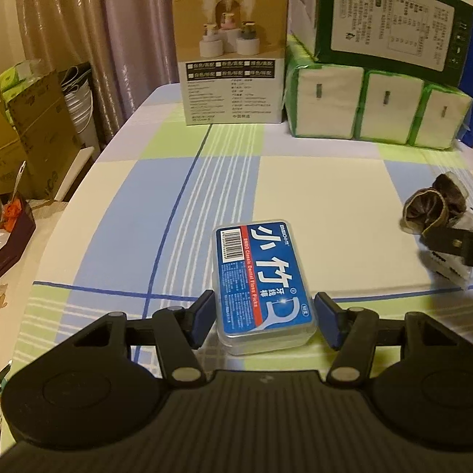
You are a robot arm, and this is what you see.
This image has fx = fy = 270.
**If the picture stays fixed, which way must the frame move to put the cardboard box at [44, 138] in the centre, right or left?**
left

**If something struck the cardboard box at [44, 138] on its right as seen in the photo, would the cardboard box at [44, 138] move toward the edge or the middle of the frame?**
the edge

